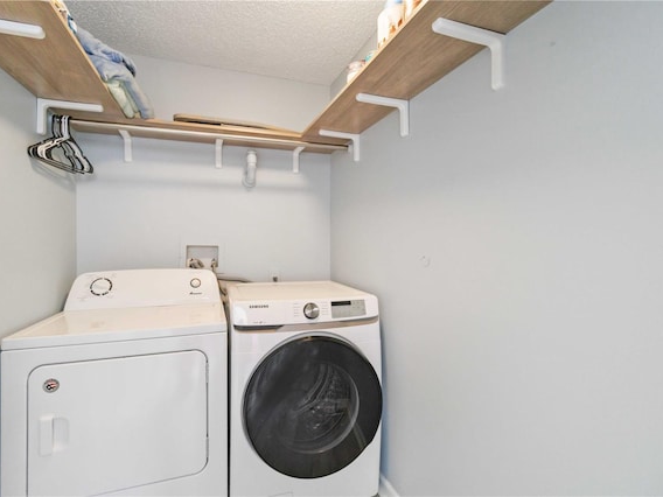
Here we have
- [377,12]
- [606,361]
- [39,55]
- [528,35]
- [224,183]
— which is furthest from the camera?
[224,183]

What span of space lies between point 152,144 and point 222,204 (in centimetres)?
54

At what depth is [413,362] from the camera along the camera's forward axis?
1.38m

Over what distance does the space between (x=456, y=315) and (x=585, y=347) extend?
1.38ft

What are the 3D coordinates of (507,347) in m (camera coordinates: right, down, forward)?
(0.52, 0.29, 0.95)

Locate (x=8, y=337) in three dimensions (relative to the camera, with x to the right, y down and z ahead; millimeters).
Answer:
(-1101, 305, 1087)

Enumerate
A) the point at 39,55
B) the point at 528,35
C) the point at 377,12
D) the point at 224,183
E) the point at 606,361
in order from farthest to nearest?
the point at 224,183
the point at 377,12
the point at 39,55
the point at 528,35
the point at 606,361

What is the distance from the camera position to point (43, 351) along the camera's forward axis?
1.09 meters

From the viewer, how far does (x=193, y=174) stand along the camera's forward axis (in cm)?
202

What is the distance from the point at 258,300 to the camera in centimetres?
140

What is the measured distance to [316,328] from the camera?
1.41 meters

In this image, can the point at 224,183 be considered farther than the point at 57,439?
Yes

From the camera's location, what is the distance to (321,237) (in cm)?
232

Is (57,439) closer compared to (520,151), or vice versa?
(520,151)

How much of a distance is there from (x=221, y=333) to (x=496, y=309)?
40.4 inches

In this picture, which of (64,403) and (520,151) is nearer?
(520,151)

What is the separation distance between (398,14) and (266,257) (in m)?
1.55

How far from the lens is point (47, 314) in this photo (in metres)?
1.41

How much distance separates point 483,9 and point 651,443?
1.06m

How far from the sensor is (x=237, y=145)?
6.71 feet

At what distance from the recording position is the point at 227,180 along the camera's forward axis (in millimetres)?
2088

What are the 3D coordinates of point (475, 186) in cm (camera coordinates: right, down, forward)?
(48, -21, 105)

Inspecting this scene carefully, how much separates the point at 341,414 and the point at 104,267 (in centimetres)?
157
